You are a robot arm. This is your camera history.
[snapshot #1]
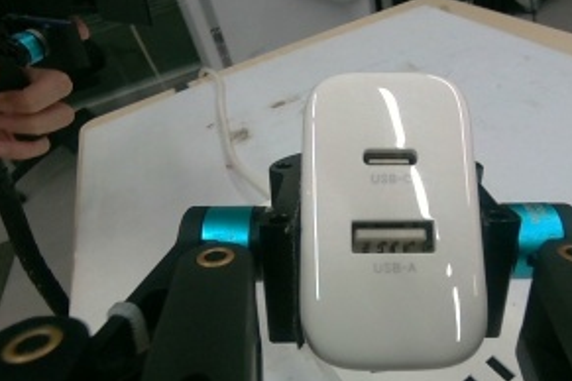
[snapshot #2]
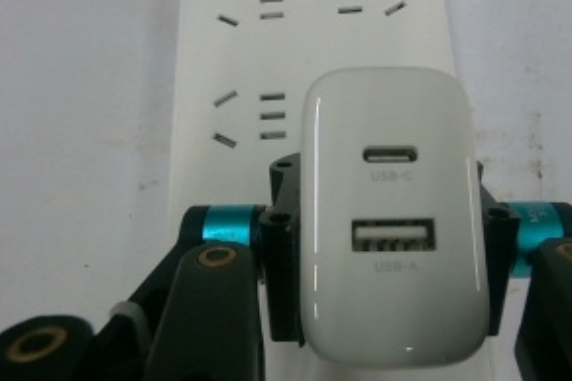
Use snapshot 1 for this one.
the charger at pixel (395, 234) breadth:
3.5 centimeters.
